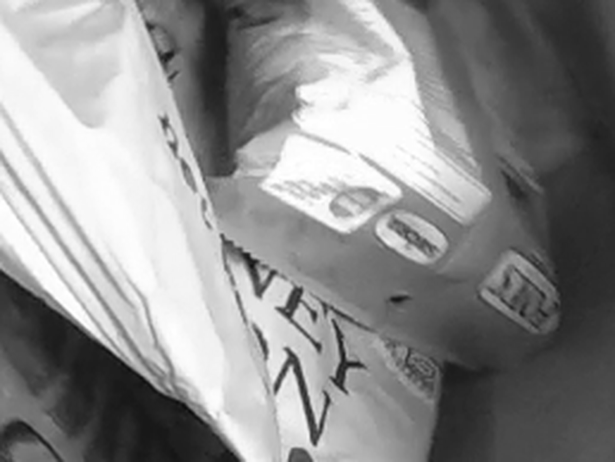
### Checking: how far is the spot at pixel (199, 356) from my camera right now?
12.1 centimetres

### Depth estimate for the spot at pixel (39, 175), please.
12.0 centimetres

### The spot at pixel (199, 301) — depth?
12.4 centimetres

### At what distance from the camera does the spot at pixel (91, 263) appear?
12.1 centimetres

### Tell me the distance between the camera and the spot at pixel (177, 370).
12.0 centimetres

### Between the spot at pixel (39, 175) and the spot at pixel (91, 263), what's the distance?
1.3 centimetres

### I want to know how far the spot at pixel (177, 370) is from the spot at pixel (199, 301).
1.0 centimetres

